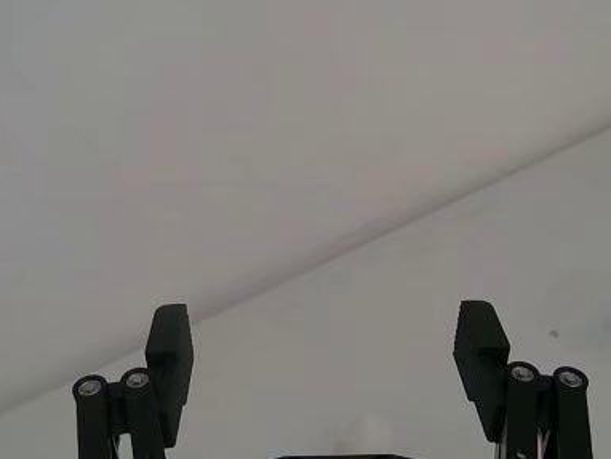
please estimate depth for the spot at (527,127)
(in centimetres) 53.6 centimetres
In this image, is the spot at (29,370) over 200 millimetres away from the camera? Yes
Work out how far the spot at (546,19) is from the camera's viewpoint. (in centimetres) 50.6 centimetres
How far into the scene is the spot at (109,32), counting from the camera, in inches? 12.7 inches
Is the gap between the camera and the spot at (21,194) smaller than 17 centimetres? No
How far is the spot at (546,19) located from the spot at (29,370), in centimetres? 45.5 centimetres
